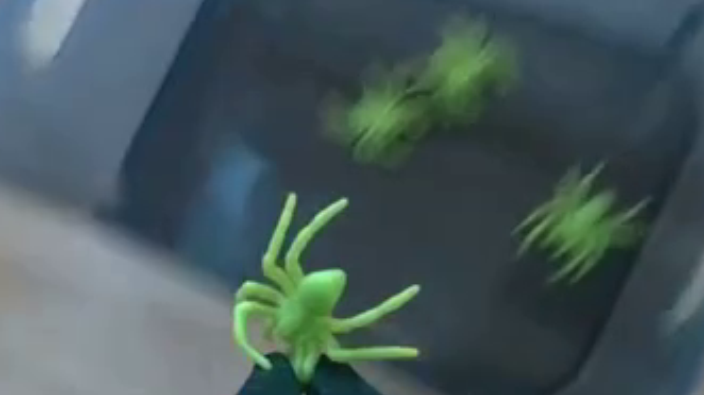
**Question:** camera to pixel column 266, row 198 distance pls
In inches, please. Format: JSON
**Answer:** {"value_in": 9.7}

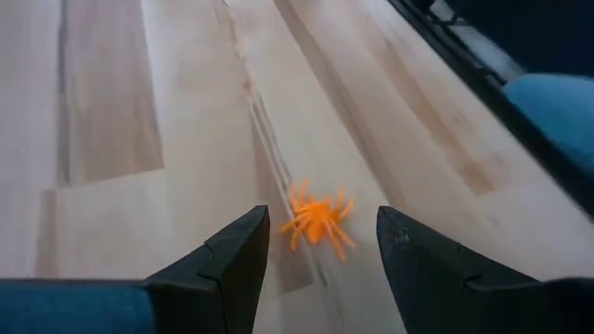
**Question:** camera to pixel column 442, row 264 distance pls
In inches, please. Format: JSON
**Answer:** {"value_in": 2.6}

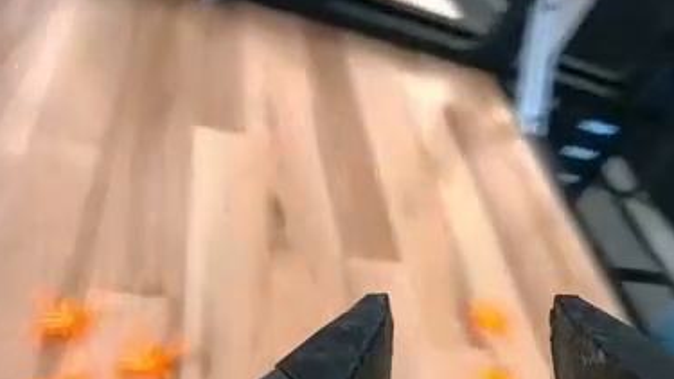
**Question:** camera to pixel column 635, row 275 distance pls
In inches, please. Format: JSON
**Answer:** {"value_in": 74.9}

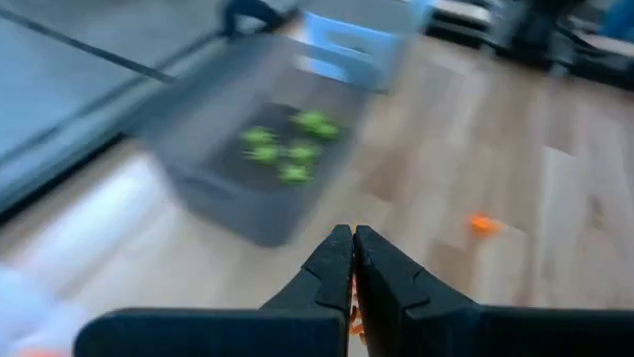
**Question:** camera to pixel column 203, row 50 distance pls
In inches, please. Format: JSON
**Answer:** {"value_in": 90.4}

